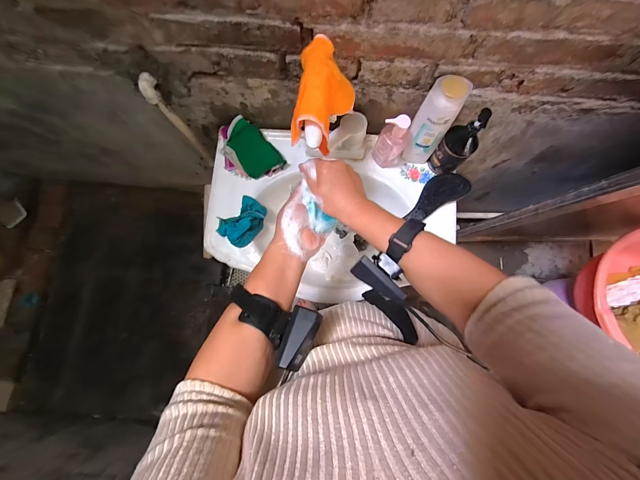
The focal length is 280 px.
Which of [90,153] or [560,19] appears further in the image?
[90,153]

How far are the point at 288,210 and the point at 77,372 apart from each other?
1522mm

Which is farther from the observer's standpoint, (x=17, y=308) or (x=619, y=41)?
(x=17, y=308)

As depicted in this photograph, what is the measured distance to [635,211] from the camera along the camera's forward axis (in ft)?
4.016

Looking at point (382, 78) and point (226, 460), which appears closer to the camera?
point (226, 460)

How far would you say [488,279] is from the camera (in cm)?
28.2

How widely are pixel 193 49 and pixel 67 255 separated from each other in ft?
4.790

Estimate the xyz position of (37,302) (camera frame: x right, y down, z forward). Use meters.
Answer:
(-1.447, 0.321, 1.423)

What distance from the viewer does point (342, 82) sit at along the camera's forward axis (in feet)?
1.424

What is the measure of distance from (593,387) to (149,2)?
2.182 feet

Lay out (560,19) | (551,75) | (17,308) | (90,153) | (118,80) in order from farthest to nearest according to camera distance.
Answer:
(17,308) > (90,153) > (118,80) > (551,75) > (560,19)

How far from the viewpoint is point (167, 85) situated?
0.608 meters

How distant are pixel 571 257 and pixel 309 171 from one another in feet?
5.115

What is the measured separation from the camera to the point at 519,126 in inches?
24.58

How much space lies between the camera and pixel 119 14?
440 millimetres

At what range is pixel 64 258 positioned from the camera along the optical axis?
55.50 inches

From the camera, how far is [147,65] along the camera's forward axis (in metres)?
0.553

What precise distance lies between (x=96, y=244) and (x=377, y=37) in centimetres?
162.5

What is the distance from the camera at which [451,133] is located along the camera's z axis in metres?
0.616

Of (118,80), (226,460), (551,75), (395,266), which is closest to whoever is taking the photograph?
(226,460)

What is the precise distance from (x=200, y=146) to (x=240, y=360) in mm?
710

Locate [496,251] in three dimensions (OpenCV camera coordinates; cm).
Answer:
(83.6, 5.2, 130.8)

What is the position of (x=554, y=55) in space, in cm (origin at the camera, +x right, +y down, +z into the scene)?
(36.8, -29.0, 43.5)
